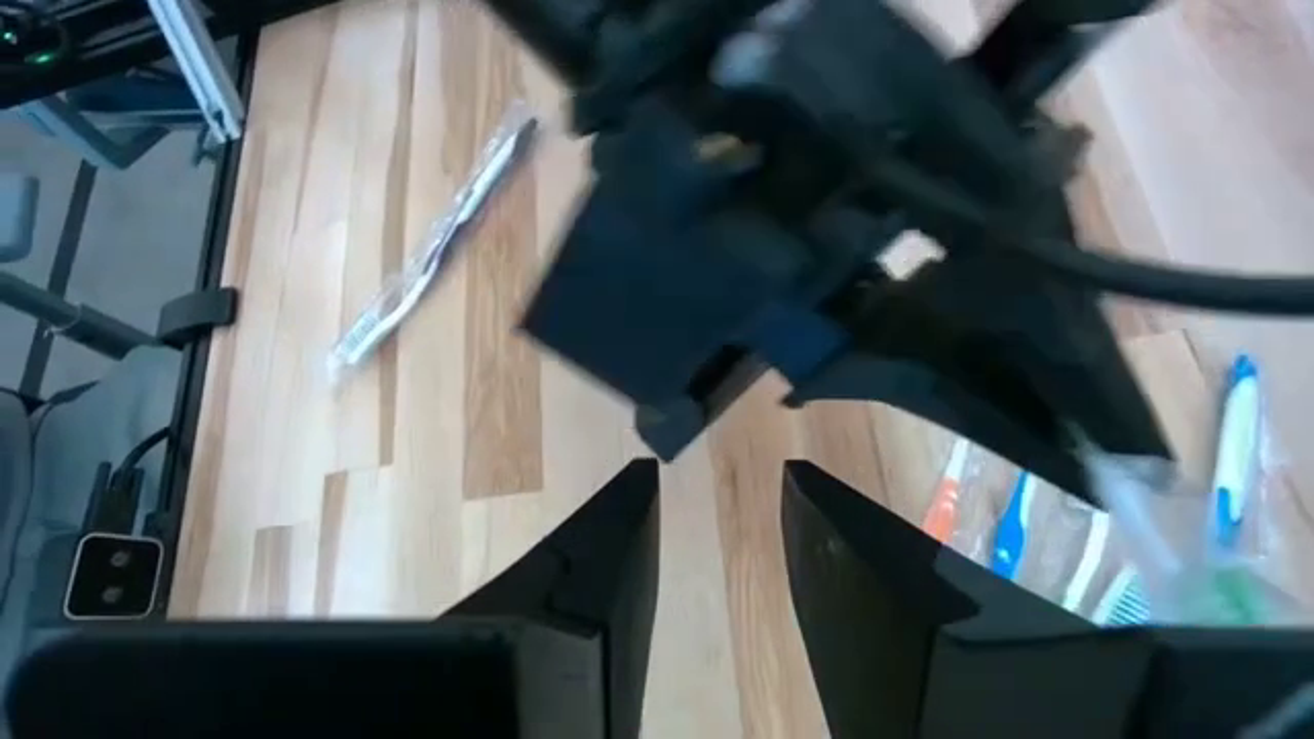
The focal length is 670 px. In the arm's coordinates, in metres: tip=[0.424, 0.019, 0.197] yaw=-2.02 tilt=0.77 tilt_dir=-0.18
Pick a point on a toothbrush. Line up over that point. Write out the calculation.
Toothbrush: pixel (1011, 534)
Going straight down, the gripper lands at: (799, 578)
Error right in the image ~ 0.088 m
Error up in the image ~ 0.016 m
Image right, in the arm's axes = (cos(yaw), sin(yaw)) = (cos(-2.02), sin(-2.02)) = (-0.434, -0.901)
Image up, in the arm's axes = (-sin(yaw), cos(yaw)) = (0.901, -0.434)
Move = error right * image right + error up * image up = 0.088 * (-0.434, -0.901) + 0.016 * (0.901, -0.434) = (-0.024, -0.086) m
New position = tip + move = (0.424, 0.019) + (-0.024, -0.086) = (0.400, -0.067) m
Length of the move = sqrt((-0.024)**2 + (-0.086)**2) = 0.089 m
Lined up already (within 0.02 m)? 0.089 >= 0.02, so no
